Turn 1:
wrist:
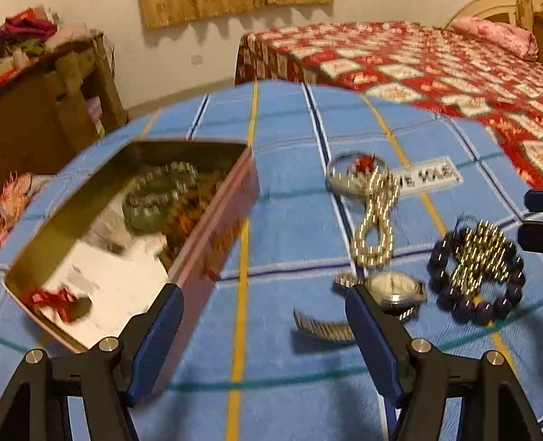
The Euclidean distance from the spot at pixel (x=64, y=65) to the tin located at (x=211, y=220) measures 117 cm.
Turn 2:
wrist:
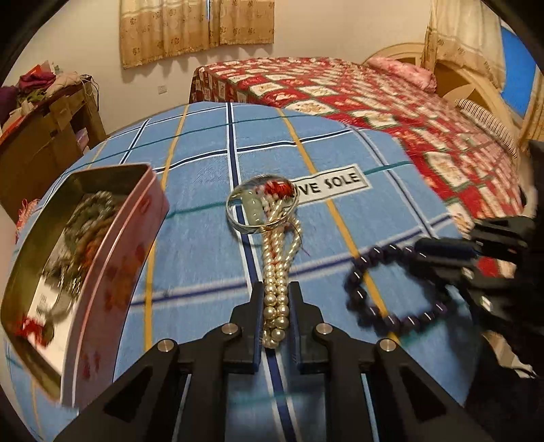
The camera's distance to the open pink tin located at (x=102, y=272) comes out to 10 cm.
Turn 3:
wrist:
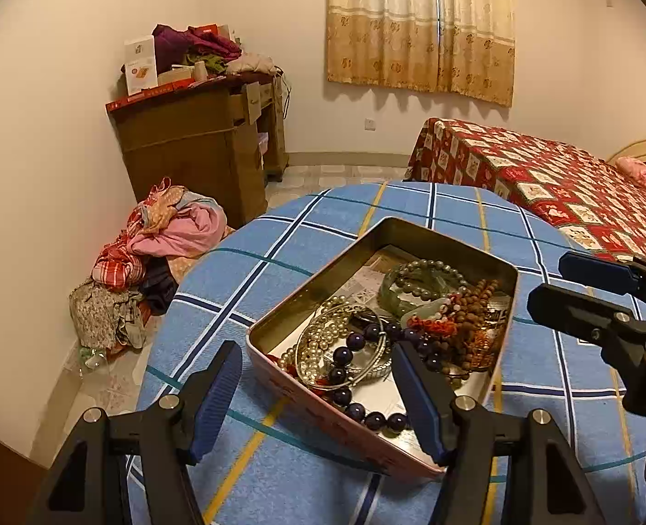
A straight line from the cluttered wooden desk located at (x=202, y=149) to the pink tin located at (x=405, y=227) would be 102 cm long.
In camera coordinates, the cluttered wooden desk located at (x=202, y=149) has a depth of 101 cm.
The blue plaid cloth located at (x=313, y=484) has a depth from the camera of 13 cm.
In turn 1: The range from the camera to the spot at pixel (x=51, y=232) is 19 cm.
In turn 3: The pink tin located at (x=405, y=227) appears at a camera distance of 28 cm.
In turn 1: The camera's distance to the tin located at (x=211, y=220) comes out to 17 cm.
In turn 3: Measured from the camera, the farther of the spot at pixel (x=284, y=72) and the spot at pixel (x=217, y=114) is the spot at pixel (x=284, y=72).
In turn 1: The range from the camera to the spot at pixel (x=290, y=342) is 15 cm.
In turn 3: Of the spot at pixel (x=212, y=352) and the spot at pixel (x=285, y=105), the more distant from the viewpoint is the spot at pixel (x=285, y=105).
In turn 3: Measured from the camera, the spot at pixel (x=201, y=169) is 107 cm away.
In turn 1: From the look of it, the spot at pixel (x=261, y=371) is 14 cm from the camera.
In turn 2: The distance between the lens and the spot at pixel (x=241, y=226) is 16 cm.
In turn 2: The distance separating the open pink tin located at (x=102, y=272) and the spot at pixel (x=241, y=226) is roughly 11 cm.
